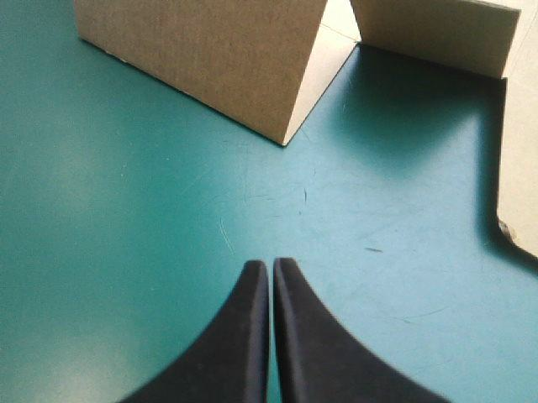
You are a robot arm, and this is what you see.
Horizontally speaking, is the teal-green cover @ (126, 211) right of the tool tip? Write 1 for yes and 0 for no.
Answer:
0
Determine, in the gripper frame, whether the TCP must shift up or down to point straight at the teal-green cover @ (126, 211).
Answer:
Down.
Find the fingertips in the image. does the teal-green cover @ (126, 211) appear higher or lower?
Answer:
Higher.
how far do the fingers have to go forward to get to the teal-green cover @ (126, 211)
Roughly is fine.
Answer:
13 cm.
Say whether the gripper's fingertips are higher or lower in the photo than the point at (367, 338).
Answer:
Higher.
